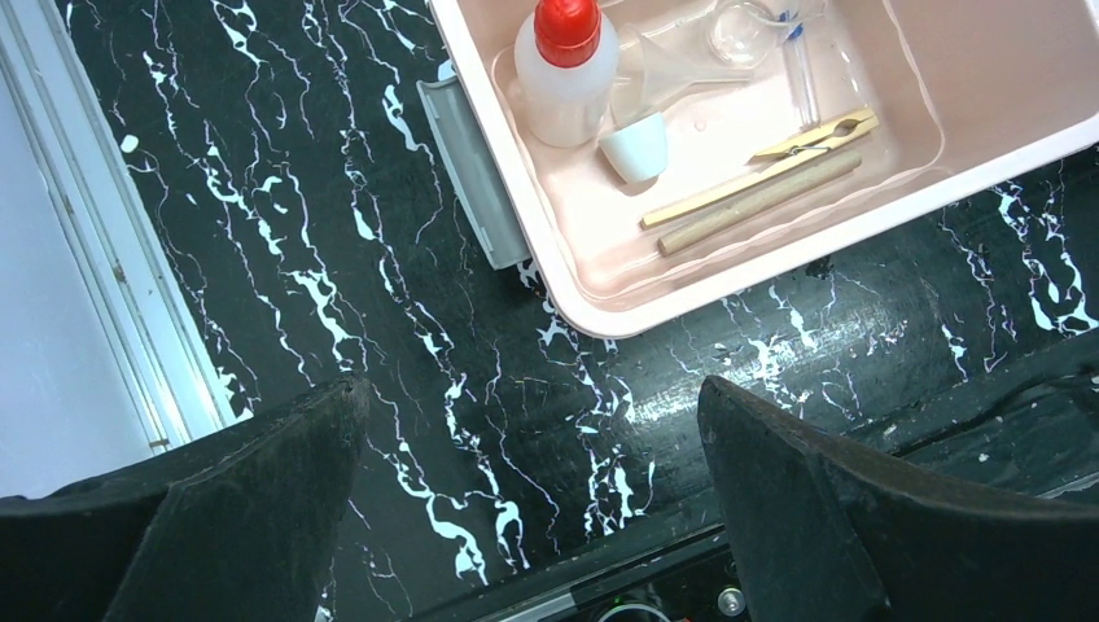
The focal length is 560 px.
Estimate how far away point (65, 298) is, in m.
0.445
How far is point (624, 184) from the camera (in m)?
0.406
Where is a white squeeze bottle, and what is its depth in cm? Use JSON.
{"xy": [566, 44], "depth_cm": 27.7}
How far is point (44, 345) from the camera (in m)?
0.414
